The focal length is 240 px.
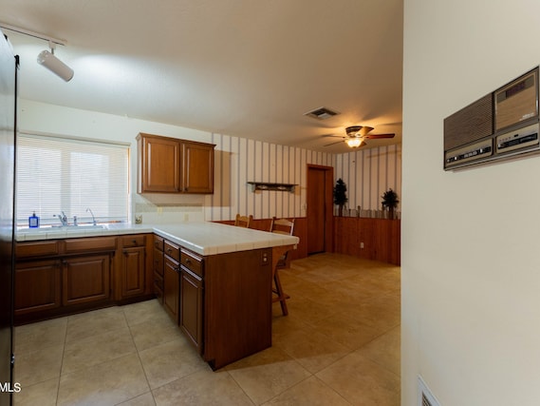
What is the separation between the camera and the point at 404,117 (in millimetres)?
1324

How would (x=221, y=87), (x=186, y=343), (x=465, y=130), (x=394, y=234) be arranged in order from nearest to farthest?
(x=465, y=130) < (x=186, y=343) < (x=221, y=87) < (x=394, y=234)

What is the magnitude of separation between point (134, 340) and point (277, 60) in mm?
2733

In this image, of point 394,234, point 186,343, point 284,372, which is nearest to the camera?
point 284,372

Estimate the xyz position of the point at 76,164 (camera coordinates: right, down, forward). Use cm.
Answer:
(-256, -51, 305)

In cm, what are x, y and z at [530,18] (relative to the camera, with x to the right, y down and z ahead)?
(63, -45, 63)

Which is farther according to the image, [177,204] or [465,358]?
[177,204]

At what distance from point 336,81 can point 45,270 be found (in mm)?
3501

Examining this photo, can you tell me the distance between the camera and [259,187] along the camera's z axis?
4737mm

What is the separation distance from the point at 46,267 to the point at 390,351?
338 cm

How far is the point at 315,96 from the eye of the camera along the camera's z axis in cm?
272

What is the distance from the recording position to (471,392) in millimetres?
794

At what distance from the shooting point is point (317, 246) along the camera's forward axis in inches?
226

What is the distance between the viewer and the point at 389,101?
2857 mm

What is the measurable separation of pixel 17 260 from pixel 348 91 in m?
3.75

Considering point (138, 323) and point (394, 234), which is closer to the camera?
point (138, 323)

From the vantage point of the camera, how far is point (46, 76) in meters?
2.19

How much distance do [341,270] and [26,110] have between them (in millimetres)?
5008

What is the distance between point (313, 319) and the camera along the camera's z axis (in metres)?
2.59

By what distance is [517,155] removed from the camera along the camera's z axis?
607 millimetres

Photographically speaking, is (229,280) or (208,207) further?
(208,207)

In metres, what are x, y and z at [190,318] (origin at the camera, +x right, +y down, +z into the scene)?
(-0.65, 0.92, 1.91)

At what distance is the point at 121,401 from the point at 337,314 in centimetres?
209
